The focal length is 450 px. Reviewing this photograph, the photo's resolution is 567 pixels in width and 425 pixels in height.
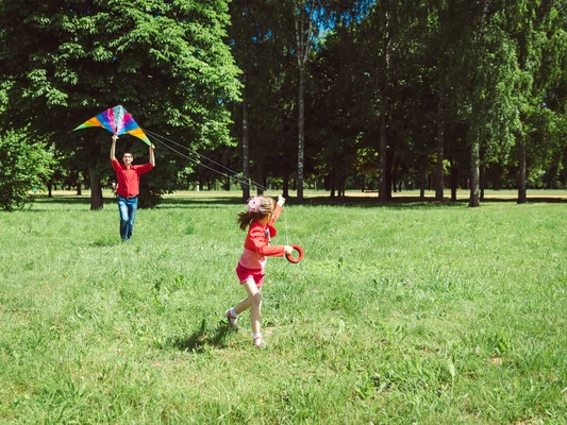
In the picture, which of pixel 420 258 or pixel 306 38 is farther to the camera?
pixel 306 38

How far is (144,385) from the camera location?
396 cm

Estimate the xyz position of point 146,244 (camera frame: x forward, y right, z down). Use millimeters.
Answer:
(10677, -3247, 767)

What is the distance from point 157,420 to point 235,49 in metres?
31.8

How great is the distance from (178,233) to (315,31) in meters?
25.1

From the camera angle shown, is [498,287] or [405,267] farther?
[405,267]

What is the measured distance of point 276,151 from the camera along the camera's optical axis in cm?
4074

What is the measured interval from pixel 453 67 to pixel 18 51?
23554 mm

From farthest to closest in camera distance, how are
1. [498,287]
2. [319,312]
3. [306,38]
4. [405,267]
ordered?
[306,38] → [405,267] → [498,287] → [319,312]

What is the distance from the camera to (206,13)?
2389cm

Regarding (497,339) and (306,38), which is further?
(306,38)

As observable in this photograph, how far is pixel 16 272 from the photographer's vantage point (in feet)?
26.1

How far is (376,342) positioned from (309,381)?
1159 mm

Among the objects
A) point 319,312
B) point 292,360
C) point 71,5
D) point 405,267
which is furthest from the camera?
point 71,5

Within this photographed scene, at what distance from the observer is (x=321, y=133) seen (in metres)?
37.6

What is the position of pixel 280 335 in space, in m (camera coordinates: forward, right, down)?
(5.13, -0.04, 1.39)

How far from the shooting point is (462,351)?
4.57m

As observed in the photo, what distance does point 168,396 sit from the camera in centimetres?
377

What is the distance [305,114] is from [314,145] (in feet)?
9.71

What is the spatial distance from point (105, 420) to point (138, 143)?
2028cm

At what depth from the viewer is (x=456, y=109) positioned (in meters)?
29.6

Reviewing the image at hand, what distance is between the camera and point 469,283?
7.27 meters

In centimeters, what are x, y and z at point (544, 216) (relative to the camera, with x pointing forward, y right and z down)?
(2012, 1148, 16)
